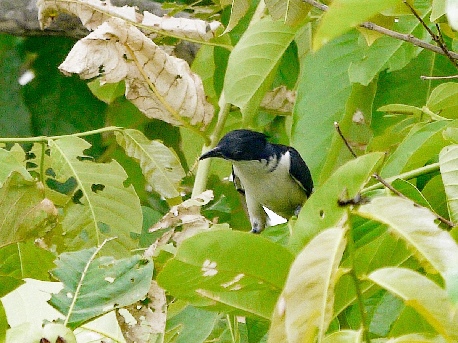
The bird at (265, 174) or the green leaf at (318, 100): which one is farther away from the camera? the bird
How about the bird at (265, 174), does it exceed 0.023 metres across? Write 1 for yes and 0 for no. 1
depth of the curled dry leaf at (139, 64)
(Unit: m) 0.506 metres
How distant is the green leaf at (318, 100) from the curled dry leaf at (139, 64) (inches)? 4.2 inches
